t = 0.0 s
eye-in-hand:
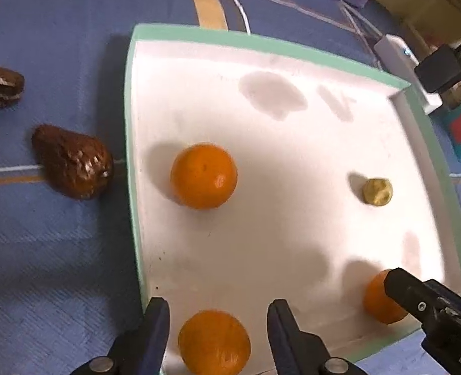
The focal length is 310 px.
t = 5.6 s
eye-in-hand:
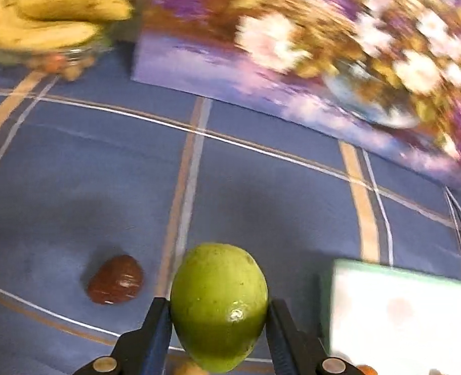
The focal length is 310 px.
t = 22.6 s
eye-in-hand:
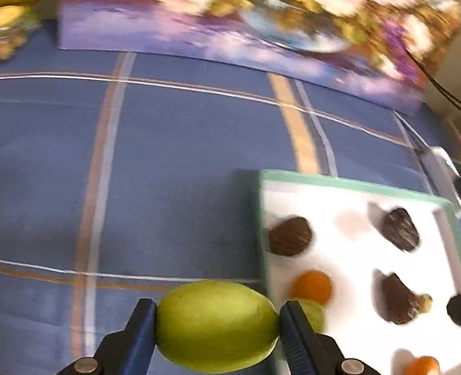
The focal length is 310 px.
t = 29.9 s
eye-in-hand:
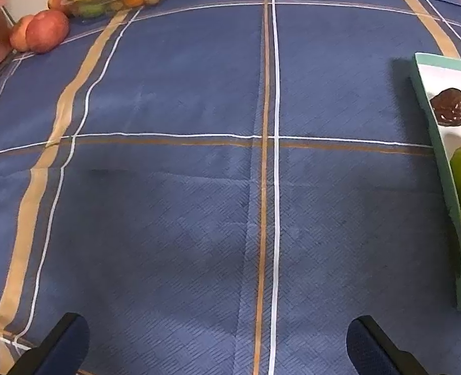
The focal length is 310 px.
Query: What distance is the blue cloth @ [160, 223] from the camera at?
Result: 226 millimetres, roughly.
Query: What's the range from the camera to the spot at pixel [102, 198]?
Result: Approximately 246 millimetres.
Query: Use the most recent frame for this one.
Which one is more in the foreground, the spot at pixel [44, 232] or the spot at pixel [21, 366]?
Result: It's the spot at pixel [21, 366].
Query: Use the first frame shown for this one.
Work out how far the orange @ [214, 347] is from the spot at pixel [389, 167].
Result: It comes to 226 millimetres.
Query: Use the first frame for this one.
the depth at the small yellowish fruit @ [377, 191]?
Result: It's roughly 214 millimetres from the lens.
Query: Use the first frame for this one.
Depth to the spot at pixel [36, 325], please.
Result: Roughly 122 millimetres from the viewpoint.
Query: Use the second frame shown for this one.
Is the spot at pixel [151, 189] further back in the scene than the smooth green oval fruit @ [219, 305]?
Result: Yes.
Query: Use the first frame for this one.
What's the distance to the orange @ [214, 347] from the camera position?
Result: Depth: 118 millimetres.
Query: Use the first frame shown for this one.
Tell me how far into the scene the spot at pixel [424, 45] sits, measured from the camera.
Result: I'd estimate 474 millimetres.
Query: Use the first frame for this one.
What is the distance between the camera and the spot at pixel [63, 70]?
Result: Maybe 181 millimetres.
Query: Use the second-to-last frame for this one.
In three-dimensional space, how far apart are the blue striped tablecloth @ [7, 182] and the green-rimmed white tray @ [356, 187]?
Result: Close to 335 millimetres.
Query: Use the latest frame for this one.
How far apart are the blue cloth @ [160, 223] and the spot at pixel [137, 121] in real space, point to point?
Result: It's about 111 millimetres.
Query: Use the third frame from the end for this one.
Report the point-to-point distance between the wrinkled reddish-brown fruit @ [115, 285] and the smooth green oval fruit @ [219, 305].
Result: 133 millimetres
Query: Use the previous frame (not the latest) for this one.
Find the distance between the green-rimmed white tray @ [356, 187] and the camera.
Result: About 305 millimetres.
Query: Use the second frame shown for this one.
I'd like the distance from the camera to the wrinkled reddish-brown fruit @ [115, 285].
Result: Maybe 201 millimetres.
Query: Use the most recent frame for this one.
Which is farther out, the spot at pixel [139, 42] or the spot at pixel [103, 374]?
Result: The spot at pixel [139, 42] is deeper.
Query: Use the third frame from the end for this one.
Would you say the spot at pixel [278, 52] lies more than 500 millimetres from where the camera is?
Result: No.
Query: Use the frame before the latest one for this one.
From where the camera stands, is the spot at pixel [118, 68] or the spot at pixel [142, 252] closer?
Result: I'd say the spot at pixel [142, 252].
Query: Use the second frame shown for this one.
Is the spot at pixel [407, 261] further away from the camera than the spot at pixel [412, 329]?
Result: Yes.
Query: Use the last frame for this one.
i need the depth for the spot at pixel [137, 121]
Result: It's roughly 281 millimetres from the lens.
